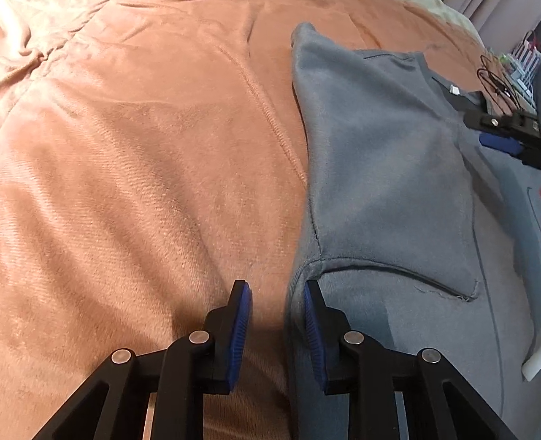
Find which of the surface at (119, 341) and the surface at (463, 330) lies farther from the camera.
the surface at (463, 330)
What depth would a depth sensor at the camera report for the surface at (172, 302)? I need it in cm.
10.8 cm
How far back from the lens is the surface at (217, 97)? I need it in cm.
17.0 cm
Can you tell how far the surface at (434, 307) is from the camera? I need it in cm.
13.5 cm
